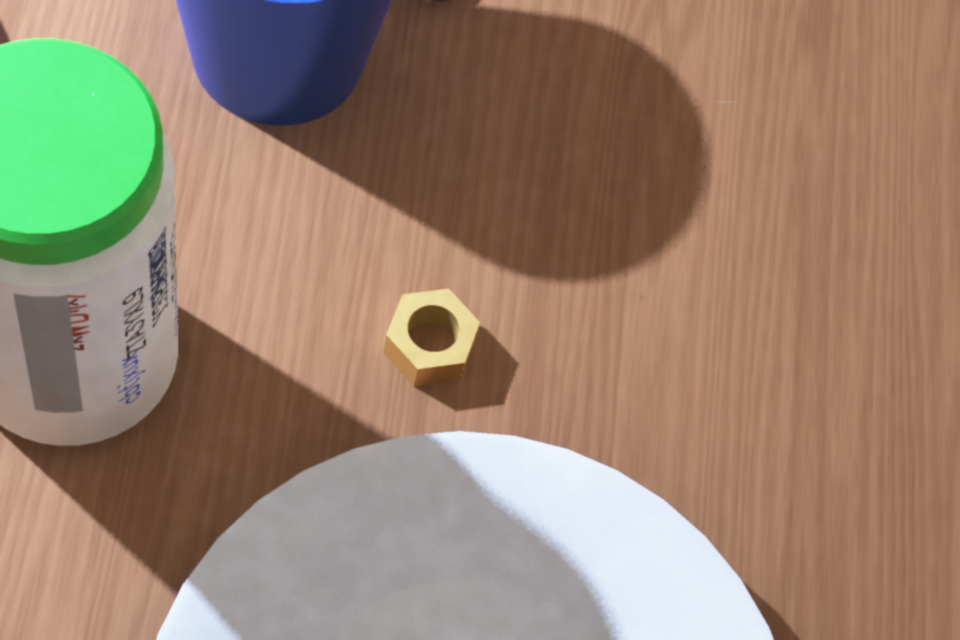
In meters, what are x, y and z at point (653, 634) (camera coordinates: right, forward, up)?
(0.051, 0.588, -0.093)

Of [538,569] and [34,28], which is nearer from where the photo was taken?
[538,569]

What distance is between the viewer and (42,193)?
489 mm

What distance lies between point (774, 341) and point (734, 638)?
11.0cm

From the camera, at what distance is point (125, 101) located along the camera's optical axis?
50.3 cm

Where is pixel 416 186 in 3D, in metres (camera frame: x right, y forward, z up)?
(-0.021, 0.654, 0.044)

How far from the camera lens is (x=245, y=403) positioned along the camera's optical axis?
613 mm

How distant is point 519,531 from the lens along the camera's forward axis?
595 mm

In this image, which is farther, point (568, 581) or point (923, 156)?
point (923, 156)

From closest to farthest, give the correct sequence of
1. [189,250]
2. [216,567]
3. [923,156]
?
[216,567]
[189,250]
[923,156]

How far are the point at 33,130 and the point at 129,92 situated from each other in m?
0.03

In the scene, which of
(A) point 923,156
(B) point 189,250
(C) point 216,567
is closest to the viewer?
(C) point 216,567

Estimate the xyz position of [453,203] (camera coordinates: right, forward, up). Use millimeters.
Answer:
(-9, 653, 38)

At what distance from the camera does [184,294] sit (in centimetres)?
62.7

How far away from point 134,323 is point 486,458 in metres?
0.12

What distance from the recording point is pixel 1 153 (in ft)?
1.61

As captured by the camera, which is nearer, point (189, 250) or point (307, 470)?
point (307, 470)

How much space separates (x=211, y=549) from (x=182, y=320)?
0.282 ft

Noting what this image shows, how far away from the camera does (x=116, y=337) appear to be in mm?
539

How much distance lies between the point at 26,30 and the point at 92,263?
0.19 meters

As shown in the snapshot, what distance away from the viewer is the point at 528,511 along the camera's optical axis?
1.952 feet

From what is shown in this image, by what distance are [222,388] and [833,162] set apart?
0.730 ft

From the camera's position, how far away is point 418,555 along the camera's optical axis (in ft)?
1.94
